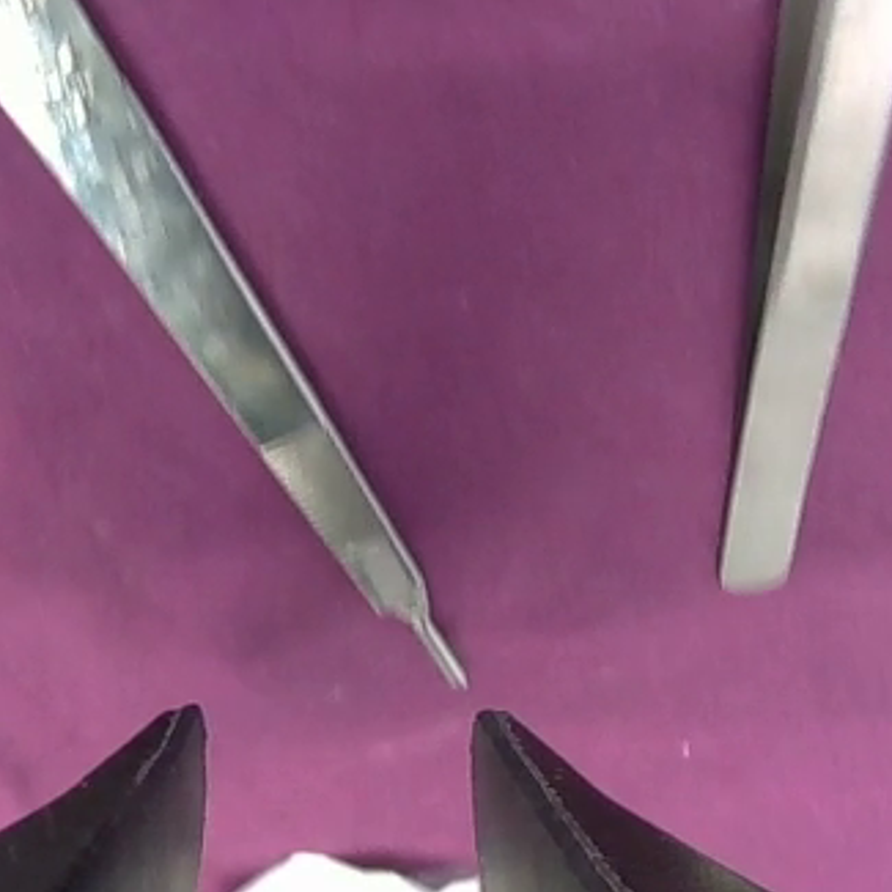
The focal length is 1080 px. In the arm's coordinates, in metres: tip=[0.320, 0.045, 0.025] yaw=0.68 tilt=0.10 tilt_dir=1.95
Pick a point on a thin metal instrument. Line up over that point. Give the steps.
Thin metal instrument: pixel (9, 12)
Going straight down, the gripper lands at: (333, 652)
Gap right in the image ≈ -0.028 m
Gap up in the image ≈ 0.089 m
Image right, in the arm's axes = (cos(yaw), sin(yaw)) = (cos(0.68), sin(0.68)) = (0.778, 0.629)
Image up, in the arm's axes = (-sin(yaw), cos(yaw)) = (-0.629, 0.778)
Move = gap right · image right + gap up · image up = -0.028 · (0.778, 0.629) + 0.089 · (-0.629, 0.778) = (-0.078, 0.052) m
New position = tip + move = (0.320, 0.045) + (-0.078, 0.052) = (0.242, 0.097) m
Distance to move = √((-0.078)² + 0.052²) = 0.094 m
Already lined up (within 0.02 m)? 0.094 ≥ 0.02, so no
